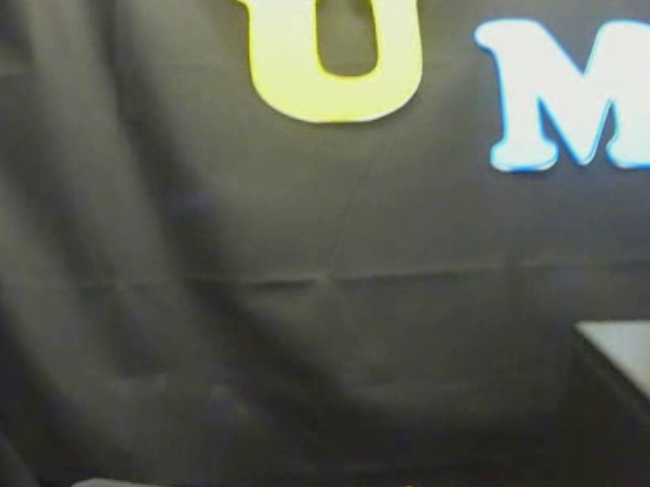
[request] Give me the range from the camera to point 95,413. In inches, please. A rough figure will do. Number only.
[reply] 30
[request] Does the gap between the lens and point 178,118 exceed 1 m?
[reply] no
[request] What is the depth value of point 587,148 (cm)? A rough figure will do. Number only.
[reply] 83
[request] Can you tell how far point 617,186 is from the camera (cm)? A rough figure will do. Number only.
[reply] 83
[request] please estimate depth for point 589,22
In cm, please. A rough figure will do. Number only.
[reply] 82
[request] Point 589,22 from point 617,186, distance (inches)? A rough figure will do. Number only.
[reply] 13
